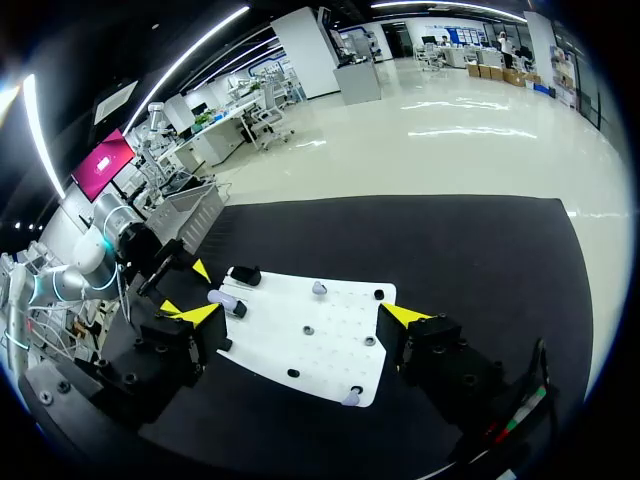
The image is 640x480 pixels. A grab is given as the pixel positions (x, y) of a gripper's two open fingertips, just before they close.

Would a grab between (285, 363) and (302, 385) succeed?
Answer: Yes

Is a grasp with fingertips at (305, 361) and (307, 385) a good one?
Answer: No

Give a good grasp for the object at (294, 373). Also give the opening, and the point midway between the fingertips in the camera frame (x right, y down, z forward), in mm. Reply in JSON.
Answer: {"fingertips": [[295, 361], [295, 385]], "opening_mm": 32, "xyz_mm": [-16, 172, 218]}

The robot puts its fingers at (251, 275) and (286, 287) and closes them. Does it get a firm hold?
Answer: No

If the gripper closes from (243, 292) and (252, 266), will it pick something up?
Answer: Yes

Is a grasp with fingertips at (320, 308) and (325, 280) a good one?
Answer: Yes

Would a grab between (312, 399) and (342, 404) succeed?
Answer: No

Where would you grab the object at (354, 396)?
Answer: [[336, 394], [372, 394]]

